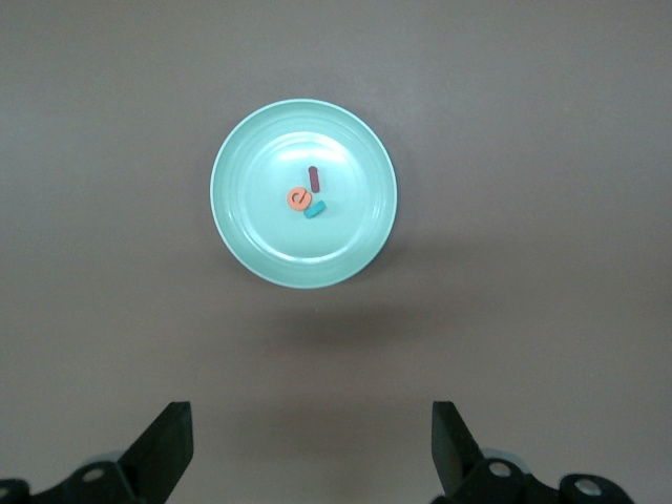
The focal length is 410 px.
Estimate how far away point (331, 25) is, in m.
0.417
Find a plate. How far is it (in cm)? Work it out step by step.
Position in the image: (265, 160)
Opposite edges: (261, 110), (346, 279)
Span in pixels = sqrt((346 - 261)^2 + (279 - 110)^2) = 189 px
True span: about 19.7 cm
Distance = focal length * true span / span in pixels = 410 * 19.7 / 189 = 42.7 cm
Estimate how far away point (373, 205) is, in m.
0.443
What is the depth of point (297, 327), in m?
0.483
